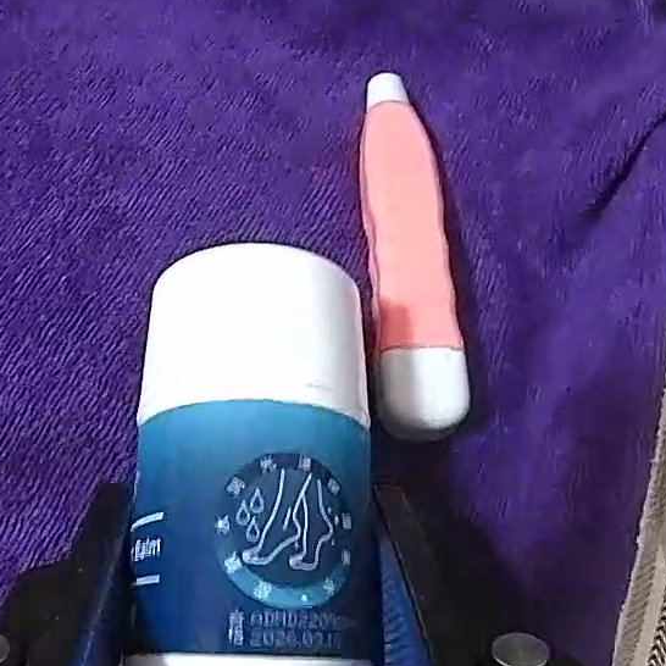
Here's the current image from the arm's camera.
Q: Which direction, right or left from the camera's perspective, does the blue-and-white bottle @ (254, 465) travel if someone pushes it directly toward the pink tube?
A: Right
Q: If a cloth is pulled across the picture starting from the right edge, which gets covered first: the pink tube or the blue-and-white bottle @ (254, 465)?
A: The pink tube
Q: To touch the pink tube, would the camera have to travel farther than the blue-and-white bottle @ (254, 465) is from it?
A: Yes
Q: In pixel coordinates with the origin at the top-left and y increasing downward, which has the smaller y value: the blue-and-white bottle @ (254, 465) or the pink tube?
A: The pink tube
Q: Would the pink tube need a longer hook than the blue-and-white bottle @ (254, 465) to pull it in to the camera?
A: Yes
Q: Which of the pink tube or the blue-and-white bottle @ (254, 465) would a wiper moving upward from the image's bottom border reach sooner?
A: The blue-and-white bottle
